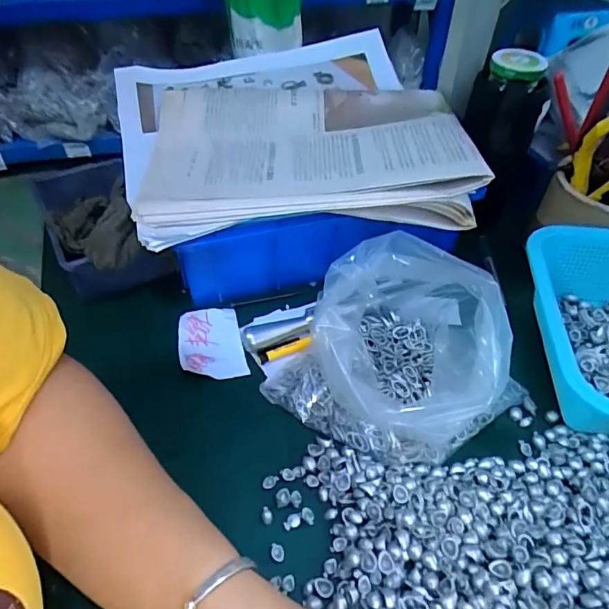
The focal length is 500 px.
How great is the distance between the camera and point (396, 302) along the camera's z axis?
18.27 inches

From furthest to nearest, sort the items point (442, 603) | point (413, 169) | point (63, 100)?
point (63, 100)
point (413, 169)
point (442, 603)

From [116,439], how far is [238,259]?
0.247 metres

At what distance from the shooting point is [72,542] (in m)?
0.246

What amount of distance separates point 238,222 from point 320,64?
0.275 meters

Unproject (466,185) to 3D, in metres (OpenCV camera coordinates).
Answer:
(0.124, -0.091, 0.381)

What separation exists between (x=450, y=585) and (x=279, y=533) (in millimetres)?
110

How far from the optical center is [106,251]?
0.427m

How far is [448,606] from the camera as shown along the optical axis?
287 mm

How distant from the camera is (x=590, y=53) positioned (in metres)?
0.513

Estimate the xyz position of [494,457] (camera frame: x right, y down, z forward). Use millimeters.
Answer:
(139, 112, 364)

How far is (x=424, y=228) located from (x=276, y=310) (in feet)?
0.492

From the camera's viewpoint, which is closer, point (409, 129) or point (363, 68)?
point (409, 129)

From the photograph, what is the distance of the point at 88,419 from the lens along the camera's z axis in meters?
0.288

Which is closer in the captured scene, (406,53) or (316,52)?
(316,52)

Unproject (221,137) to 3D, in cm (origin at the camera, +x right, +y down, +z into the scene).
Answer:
(-8.1, -16.3, 48.5)

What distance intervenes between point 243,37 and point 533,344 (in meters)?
1.975

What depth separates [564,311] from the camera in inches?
17.84

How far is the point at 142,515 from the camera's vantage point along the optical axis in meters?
0.249

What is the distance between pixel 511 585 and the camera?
0.294m

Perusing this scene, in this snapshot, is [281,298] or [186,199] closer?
[186,199]

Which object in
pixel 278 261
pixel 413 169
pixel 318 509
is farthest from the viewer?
pixel 278 261

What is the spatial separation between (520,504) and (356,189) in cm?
25.5
